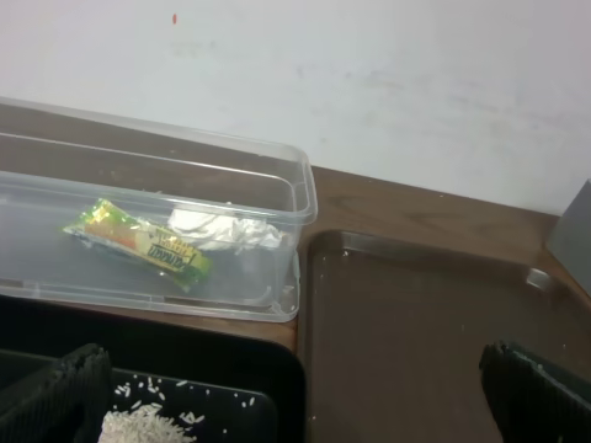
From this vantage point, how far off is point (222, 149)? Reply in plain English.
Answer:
Point (222, 149) appears at a camera distance of 0.384 meters.
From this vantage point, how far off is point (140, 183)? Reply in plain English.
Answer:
Point (140, 183) appears at a camera distance of 0.412 meters.
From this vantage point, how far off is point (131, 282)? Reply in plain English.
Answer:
Point (131, 282) appears at a camera distance of 0.321 meters.
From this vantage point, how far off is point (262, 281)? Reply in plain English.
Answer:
Point (262, 281) appears at a camera distance of 0.334 meters.
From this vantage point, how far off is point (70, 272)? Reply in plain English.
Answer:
Point (70, 272) appears at a camera distance of 0.318 meters.
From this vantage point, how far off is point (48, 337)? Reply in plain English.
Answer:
Point (48, 337) appears at a camera distance of 0.255 meters.
